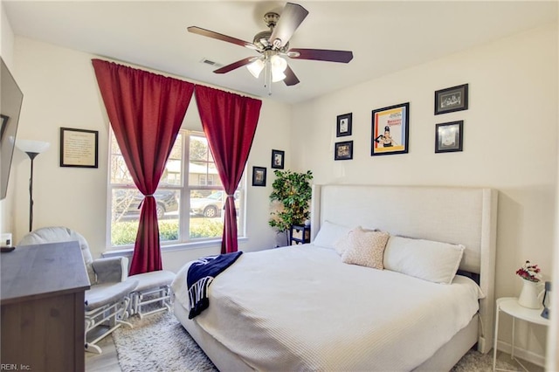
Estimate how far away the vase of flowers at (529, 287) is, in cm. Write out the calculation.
Opposite edges: (527, 260), (531, 309)
True span: about 37.1 cm
Span in the image = sqrt((531 - 527)^2 + (309 - 260)^2) = 49 px
Focal length: about 280 px
Distance = focal length * true span / span in the image = 280 * 37.1 / 49 = 212.0 cm
